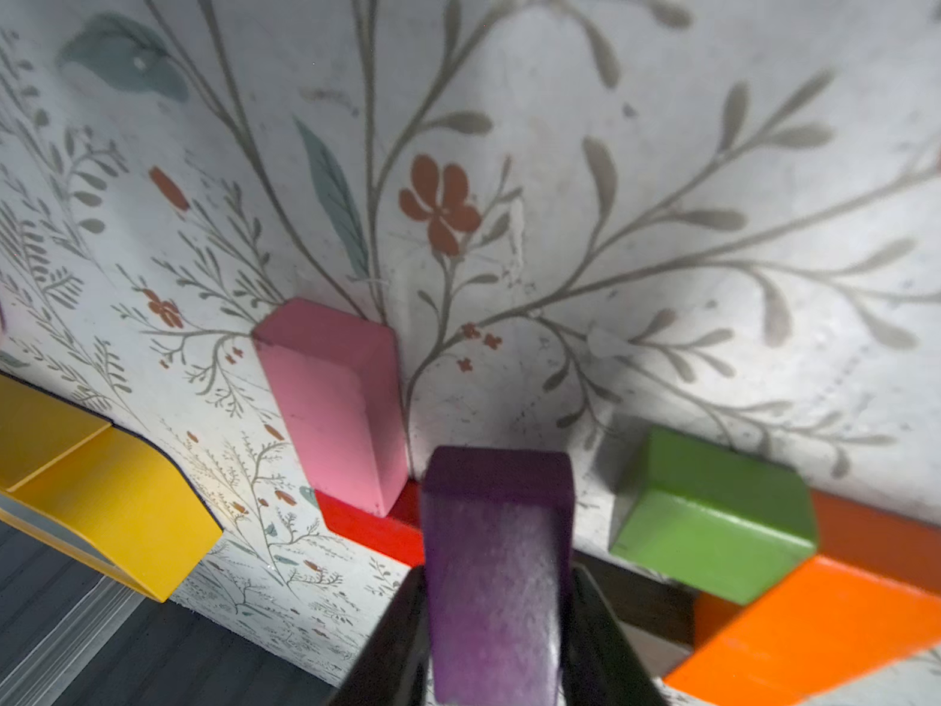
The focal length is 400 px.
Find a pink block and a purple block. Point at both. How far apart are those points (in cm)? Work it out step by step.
Pink block: at (328, 358), depth ≈ 8.7 cm
Purple block: at (496, 501), depth ≈ 7.5 cm
Gap in the image plane ≈ 4.4 cm
Depth gap = 8.7 − 7.5 = 1.2 cm
Total distance = √(gap in the image plane² + depth gap²) = √(4.4² + 1.2²) = 4.6 cm
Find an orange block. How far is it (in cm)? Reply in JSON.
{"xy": [888, 591], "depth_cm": 7.3}
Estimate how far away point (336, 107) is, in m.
0.069
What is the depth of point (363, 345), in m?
0.091
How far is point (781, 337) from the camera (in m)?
0.067
